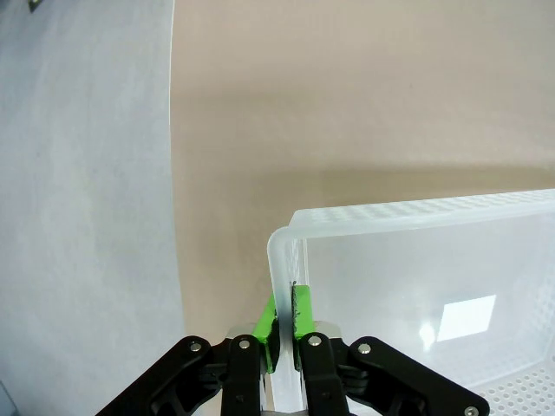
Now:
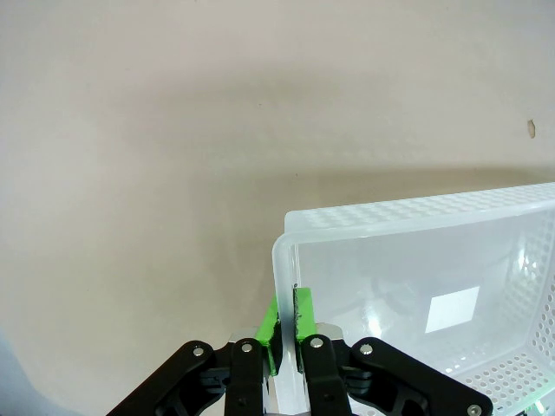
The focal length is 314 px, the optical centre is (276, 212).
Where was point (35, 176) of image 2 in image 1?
[413, 232]
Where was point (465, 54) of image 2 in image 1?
out of view
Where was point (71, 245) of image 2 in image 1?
[435, 309]
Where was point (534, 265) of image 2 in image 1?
out of view
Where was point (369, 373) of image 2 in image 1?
on the gripper
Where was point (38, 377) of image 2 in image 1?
out of view
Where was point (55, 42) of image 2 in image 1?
[462, 78]
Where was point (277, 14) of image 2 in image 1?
out of view
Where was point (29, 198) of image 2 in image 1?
[389, 258]
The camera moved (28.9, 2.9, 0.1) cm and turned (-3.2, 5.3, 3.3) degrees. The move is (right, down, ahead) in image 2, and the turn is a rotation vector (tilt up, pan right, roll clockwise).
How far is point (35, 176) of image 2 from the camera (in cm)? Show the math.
In image 1: (413, 232)
Lens distortion: too large to triangulate
Depth by eye ≈ 21.7 cm
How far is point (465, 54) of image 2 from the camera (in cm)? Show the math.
In image 1: out of view, so can't triangulate
Depth by eye ≈ 17.9 cm
